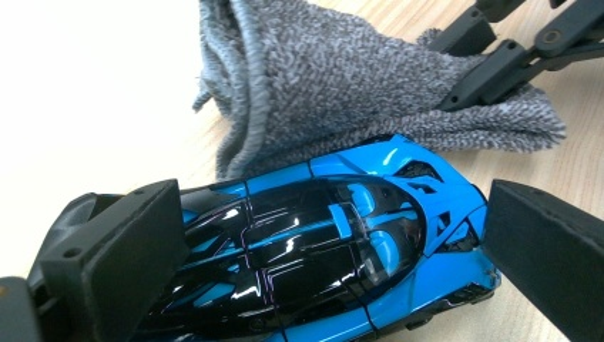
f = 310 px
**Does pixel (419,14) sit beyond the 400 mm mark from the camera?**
No.

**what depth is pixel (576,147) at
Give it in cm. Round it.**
15

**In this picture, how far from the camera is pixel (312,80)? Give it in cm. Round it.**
10

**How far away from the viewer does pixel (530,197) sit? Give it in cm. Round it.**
7

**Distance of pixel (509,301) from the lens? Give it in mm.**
116

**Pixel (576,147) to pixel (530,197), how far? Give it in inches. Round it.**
5

